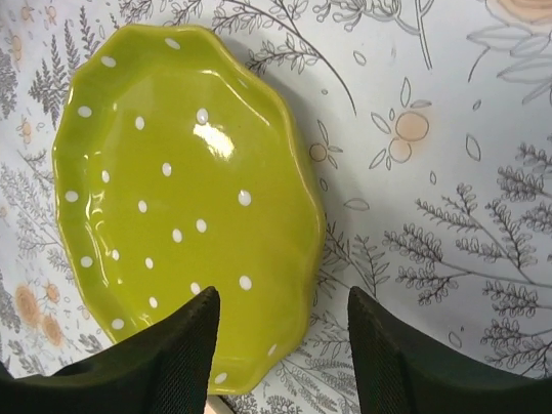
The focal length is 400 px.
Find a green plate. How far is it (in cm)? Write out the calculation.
Location: (186, 190)
Opposite edges: (140, 26), (237, 392)
Apparent size = sqrt((237 - 140)^2 + (392 - 26)^2) = 379 px
Physical size: about 18.4 cm
Distance = focal length * physical size / apparent size = 400 * 18.4 / 379 = 19.4 cm
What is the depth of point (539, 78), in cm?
13.1
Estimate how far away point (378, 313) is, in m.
0.113
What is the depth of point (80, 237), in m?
0.263
